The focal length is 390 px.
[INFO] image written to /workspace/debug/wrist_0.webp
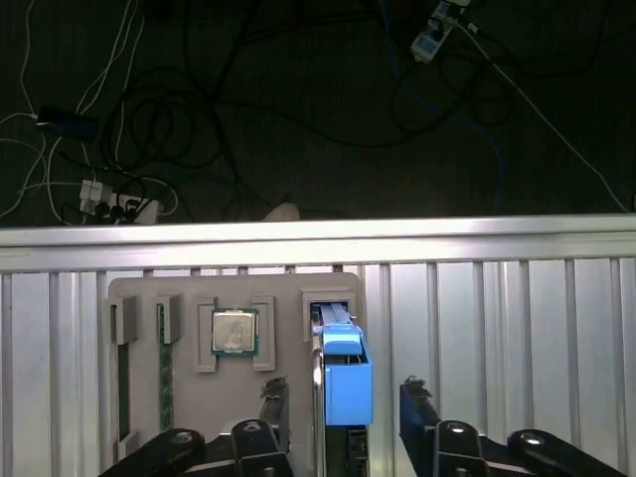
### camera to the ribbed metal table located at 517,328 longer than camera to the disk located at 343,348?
yep

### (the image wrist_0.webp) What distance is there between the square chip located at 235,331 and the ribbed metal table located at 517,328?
I get 23.4 centimeters.

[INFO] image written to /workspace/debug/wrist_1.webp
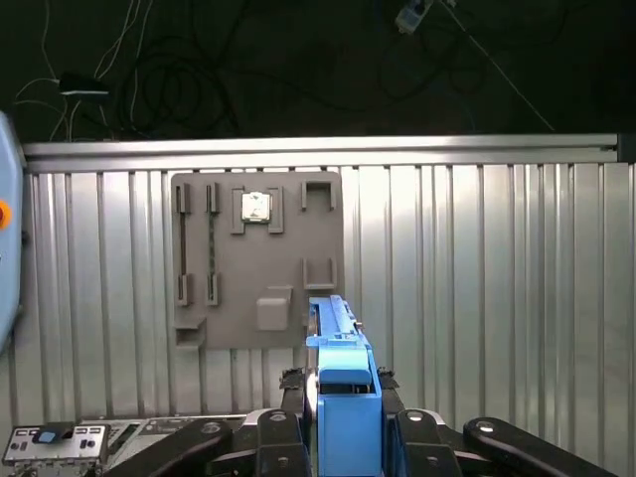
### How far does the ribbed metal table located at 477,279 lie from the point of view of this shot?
That's 49.9 centimeters.

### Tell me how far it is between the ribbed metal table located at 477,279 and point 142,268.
Close to 42.2 centimeters.

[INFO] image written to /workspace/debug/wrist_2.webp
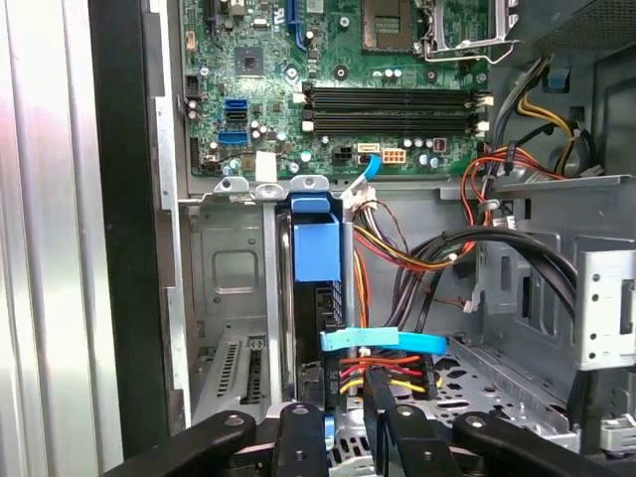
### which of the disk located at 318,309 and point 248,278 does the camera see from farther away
Point 248,278 is deeper.

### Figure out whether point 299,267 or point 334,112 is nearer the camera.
Looks like point 299,267.

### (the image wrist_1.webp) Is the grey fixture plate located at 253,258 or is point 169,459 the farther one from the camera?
The grey fixture plate located at 253,258, it's more distant.

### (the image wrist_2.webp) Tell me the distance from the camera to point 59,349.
Roughly 32.9 centimeters.

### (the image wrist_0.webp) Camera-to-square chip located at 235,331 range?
Its depth is about 30.7 centimeters.

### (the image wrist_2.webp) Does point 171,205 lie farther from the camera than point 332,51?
nope

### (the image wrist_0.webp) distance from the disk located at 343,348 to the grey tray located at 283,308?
approx 15.1 centimeters

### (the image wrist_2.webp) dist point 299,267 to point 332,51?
~21.6 centimeters

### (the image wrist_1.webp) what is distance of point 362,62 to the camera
Maybe 129.0 centimeters.

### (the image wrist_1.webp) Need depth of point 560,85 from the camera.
I'd estimate 132.4 centimeters.

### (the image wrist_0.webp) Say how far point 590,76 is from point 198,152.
About 119.7 centimeters apart.

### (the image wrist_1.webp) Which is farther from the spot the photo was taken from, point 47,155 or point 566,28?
It would be point 566,28.

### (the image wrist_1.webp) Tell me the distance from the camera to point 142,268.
The depth is 48.8 centimeters.

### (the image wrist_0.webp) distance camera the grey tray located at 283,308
About 31.9 centimeters from the camera.

